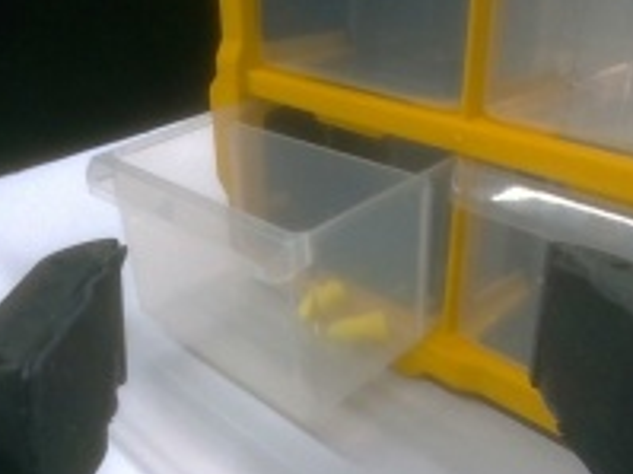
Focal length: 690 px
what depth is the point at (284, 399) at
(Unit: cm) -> 28cm.
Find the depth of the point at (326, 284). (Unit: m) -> 0.23m.
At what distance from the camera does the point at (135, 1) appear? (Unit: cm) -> 58cm.
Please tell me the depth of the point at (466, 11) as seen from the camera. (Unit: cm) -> 25cm.
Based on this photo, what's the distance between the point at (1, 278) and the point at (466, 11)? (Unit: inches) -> 12in.
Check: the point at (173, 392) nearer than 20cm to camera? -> No.
